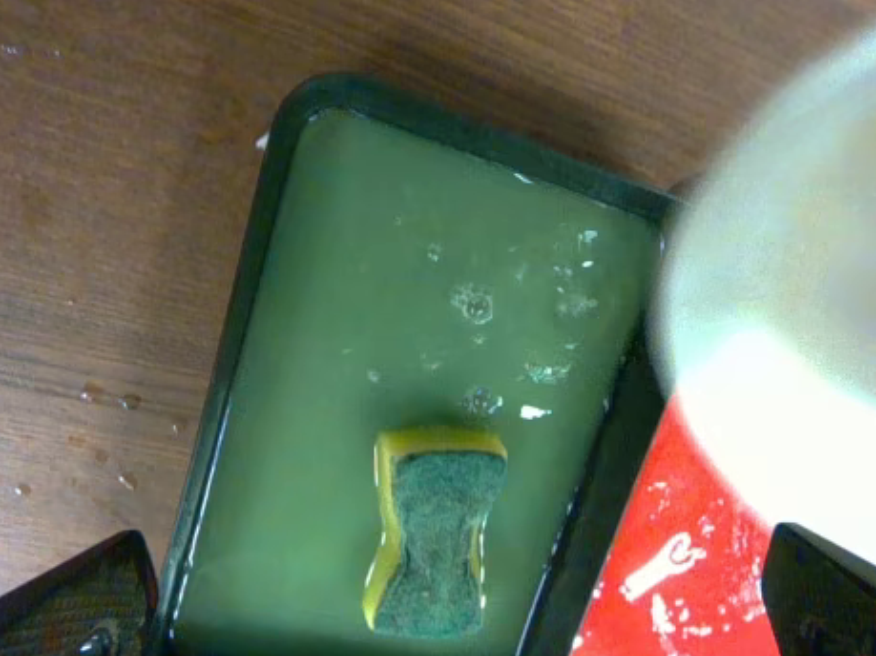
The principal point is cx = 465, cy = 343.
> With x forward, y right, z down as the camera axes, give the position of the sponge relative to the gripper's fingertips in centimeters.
(17.2, -1.0, 1.9)
